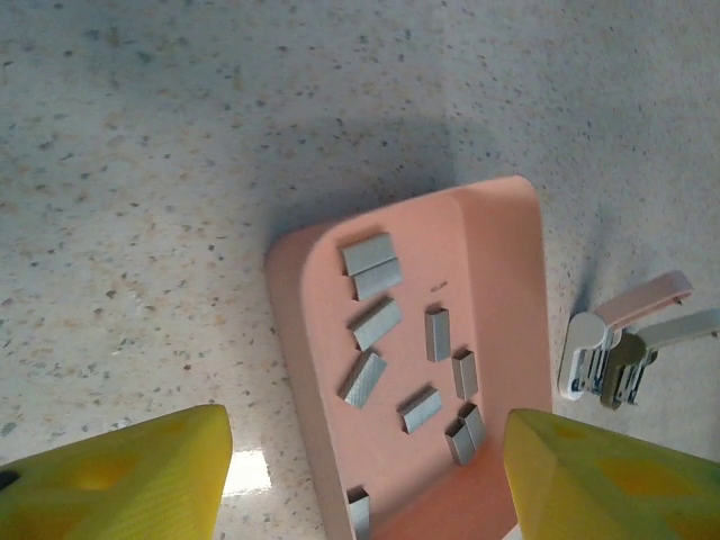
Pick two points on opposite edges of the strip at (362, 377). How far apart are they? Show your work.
Real size ≈ 2.6 cm
Edge pixels: (348, 403), (376, 354)
Apparent size = √((376 − 348)² + (403 − 354)²) = 56 px
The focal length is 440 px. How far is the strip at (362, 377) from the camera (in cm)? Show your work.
Depth = focal length × real size / apparent size = 440 × 2.6 / 56 = 20.4 cm
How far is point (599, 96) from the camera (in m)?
0.305
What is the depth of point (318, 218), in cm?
18.7
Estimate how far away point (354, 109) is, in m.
0.191
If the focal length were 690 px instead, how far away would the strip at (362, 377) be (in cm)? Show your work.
Depth = focal length × real size / apparent size = 690 × 2.6 / 56 = 32.0 cm
